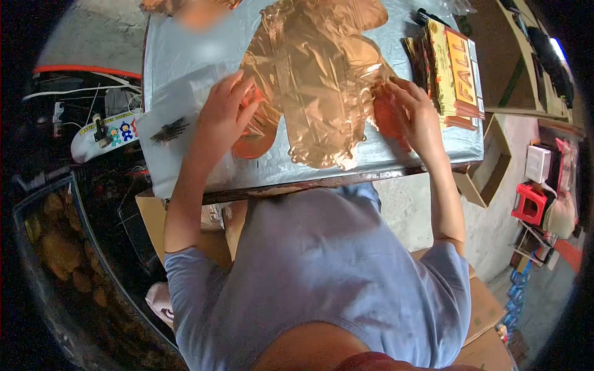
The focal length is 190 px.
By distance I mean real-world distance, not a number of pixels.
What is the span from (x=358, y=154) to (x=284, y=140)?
5.86 inches

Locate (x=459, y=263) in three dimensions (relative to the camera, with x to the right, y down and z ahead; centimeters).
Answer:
(26.2, 13.3, 21.3)

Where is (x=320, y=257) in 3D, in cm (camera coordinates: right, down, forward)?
(2.3, 9.1, 22.1)

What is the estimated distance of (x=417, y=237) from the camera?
1221 millimetres

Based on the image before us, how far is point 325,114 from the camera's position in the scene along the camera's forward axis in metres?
0.345

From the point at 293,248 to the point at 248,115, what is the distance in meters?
0.208

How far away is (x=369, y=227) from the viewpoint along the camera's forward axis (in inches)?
9.73

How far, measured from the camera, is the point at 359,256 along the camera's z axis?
0.213 meters

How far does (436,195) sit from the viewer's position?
0.925 feet

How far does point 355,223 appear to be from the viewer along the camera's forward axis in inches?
10.18

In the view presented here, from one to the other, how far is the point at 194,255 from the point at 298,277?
188 mm

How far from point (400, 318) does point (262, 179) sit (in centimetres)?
33.9

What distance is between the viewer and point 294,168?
14.72 inches

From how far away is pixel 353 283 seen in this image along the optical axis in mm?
188

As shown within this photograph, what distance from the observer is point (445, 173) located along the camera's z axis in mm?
255

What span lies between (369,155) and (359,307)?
282mm

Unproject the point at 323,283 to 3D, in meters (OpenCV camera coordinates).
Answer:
(0.024, 0.114, 0.195)
